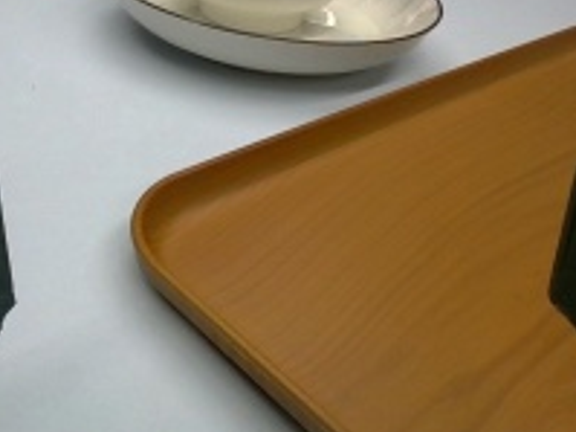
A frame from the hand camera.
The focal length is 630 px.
camera to the spot at pixel (377, 239) distance pls
Give it in inches. 8.3 inches or so.
Where along the depth axis is the spot at pixel (366, 181), counting from the camera? Give it in inches. Estimated at 9.4 inches.
What's the straight distance from the spot at pixel (366, 181) over to the spot at pixel (377, 239)? Give it in inches. Roughly 1.4 inches in a straight line.
